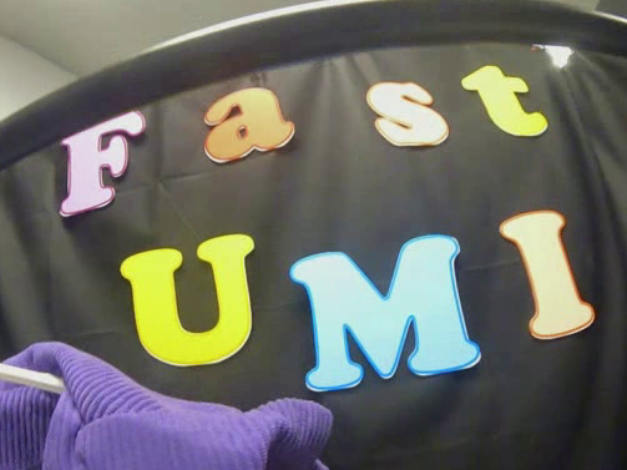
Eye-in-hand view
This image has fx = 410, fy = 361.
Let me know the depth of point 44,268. I'd say 38 inches.
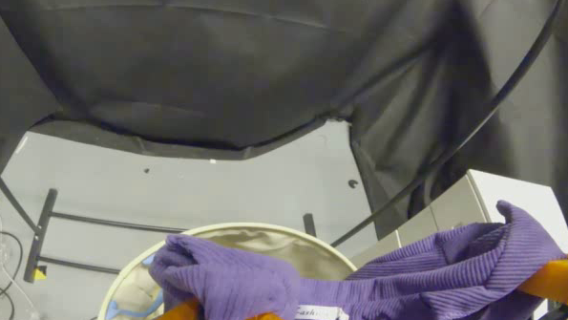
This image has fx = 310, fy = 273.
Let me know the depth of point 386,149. I'd say 53 inches.
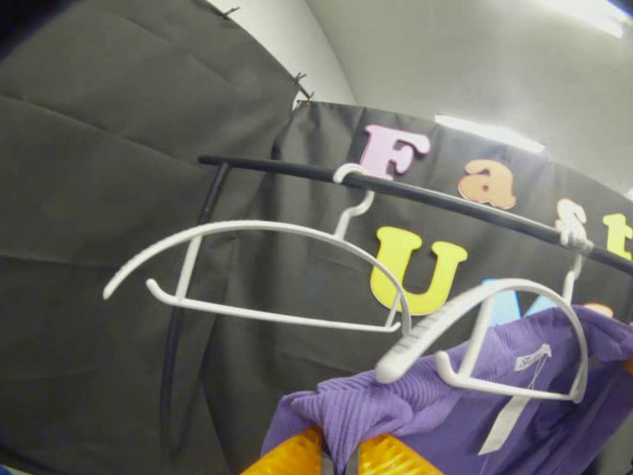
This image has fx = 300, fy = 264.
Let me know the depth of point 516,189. I'd say 41 inches.
